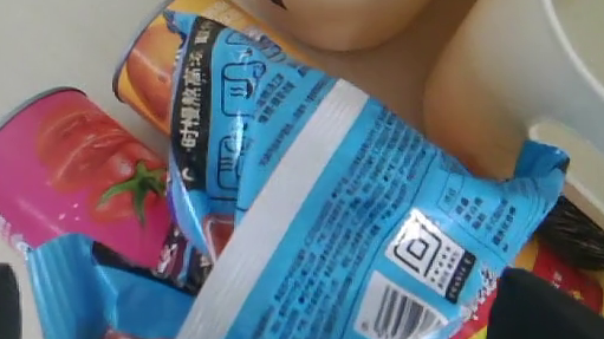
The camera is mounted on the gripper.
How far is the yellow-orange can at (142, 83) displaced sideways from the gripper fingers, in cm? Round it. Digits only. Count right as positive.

-5

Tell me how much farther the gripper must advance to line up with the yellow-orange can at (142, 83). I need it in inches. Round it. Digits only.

5

